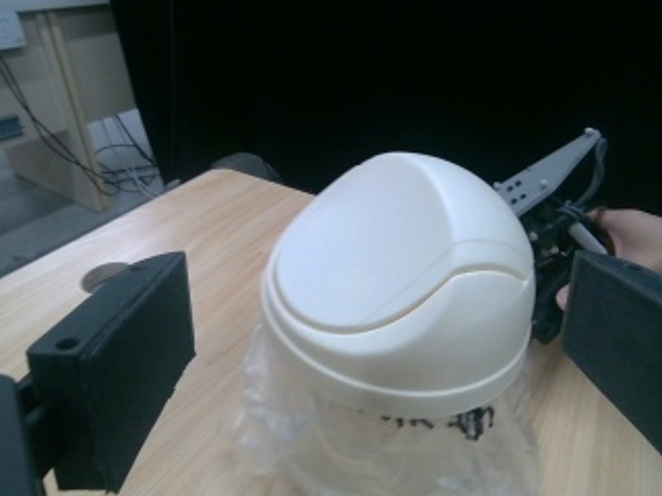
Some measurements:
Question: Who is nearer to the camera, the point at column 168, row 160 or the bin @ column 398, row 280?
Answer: the bin @ column 398, row 280

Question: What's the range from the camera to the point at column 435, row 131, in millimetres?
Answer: 1109 millimetres

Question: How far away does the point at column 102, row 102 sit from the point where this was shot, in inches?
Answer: 57.5 inches

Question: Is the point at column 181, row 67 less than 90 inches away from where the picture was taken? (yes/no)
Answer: yes

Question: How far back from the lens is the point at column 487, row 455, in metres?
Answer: 0.209 metres

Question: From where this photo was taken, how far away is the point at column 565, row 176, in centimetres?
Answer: 31.4 centimetres

